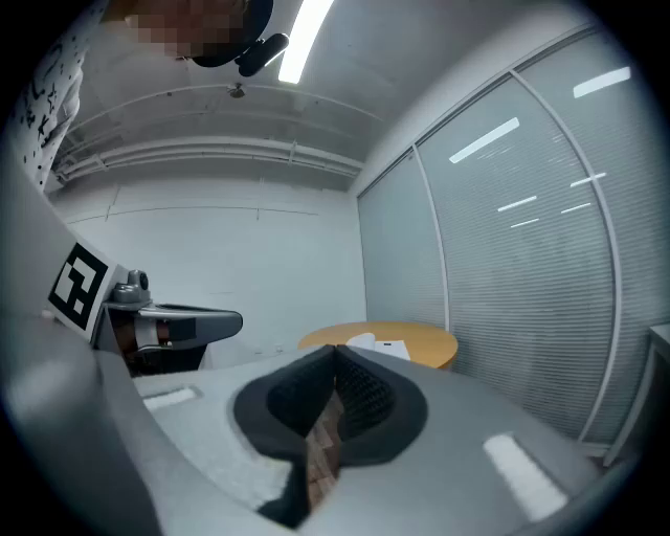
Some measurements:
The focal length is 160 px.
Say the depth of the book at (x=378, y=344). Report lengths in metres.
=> approximately 0.821 metres
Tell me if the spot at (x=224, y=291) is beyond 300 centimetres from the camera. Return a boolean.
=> false
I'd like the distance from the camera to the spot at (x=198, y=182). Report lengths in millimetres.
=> approximately 1593 millimetres
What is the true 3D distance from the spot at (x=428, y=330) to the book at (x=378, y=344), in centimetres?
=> approximately 44.8 centimetres
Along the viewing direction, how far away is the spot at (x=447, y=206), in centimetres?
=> approximately 103.1 centimetres
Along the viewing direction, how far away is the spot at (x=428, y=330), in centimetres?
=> approximately 98.6 centimetres
